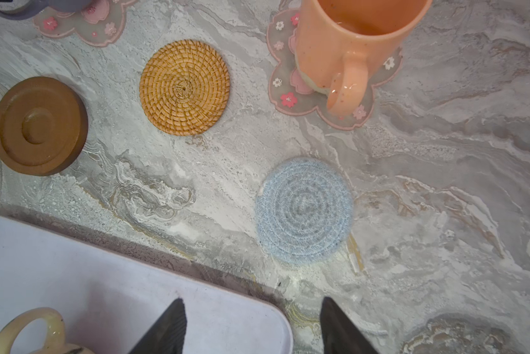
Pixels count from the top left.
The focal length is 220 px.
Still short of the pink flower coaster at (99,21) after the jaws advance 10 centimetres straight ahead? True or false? True
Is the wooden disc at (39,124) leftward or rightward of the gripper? Left
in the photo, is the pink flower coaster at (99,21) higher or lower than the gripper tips Higher
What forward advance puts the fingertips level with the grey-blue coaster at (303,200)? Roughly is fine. 14 centimetres
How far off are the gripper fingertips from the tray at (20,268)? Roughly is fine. 31 centimetres
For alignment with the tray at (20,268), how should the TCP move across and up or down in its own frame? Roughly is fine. Left by 27 centimetres, down by 10 centimetres
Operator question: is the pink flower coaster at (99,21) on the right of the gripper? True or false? False
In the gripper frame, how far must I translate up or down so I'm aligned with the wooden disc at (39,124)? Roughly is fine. Up by 4 centimetres
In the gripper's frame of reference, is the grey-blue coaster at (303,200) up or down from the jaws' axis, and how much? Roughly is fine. Down by 3 centimetres
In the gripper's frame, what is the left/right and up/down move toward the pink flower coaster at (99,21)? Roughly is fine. Left by 19 centimetres, up by 14 centimetres
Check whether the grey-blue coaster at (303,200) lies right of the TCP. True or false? True
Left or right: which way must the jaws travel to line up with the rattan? Left
